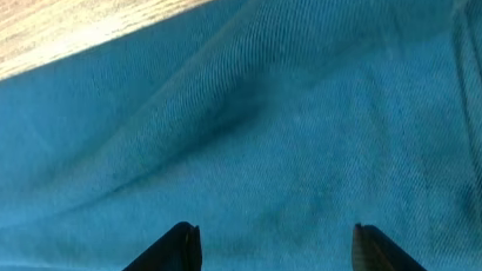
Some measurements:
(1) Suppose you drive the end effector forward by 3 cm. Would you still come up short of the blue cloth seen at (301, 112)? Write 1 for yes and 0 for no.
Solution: 1
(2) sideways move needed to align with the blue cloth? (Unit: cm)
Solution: right by 1.0
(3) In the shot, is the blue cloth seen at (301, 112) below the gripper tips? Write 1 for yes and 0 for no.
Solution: 0
